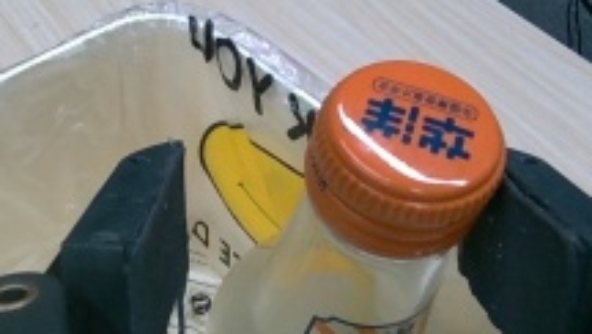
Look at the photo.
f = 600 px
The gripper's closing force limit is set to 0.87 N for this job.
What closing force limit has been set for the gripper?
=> 0.87 N
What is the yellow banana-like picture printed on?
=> The clear plastic container or bag
From this vantage point, how far off is the orange-capped bottle seen at x=352, y=313? Round it. Reply in plain English.
=> The orange-capped bottle seen at x=352, y=313 sits 4 in from the camera.
Say the depth of point x=319, y=255. Round it. Reply in plain English.
=> The depth of point x=319, y=255 is 4 in.
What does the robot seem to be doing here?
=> It seems to be picking up or placing a bottle at a clear container.
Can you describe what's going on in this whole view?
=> Two dark gripper fingers are on either side of a clear bottle with an orange cap marked with dark characters. Behind it is a see-through container or bag with black lettering and a yellow banana-like picture. It all sits over a pale, wood-look surface.
